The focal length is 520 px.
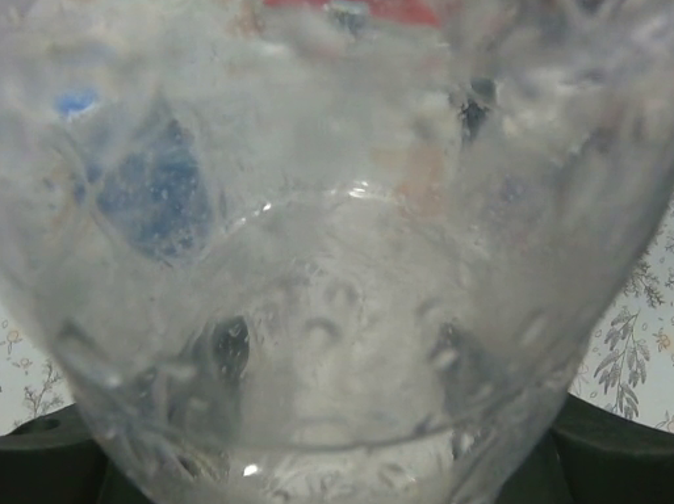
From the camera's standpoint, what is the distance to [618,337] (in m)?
0.387

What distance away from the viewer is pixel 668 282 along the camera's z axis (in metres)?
0.402

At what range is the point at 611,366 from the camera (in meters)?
0.379

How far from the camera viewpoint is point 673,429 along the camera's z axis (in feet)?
1.169

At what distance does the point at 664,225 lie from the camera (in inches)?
16.59

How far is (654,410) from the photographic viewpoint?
1.193ft

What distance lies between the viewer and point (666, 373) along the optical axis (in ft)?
1.226

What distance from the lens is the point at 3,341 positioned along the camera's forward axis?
41.7 centimetres
